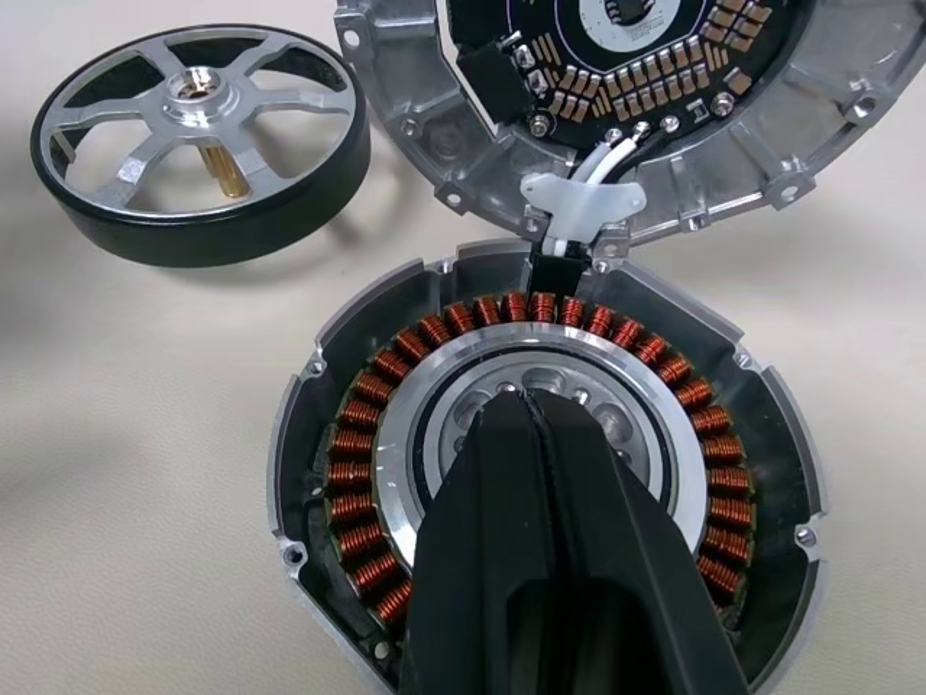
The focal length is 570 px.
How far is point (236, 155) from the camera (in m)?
0.14
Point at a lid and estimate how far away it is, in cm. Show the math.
Position in the image: (754, 93)
Edges: (384, 123), (874, 123)
Size in pixels = 874 − 384 = 490 px
Actual size ≈ 8.2 cm
Distance = focal length × actual size ÷ size in pixels = 570 × 8.2 ÷ 490 = 9.5 cm
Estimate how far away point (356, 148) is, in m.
0.15
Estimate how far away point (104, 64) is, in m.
0.15
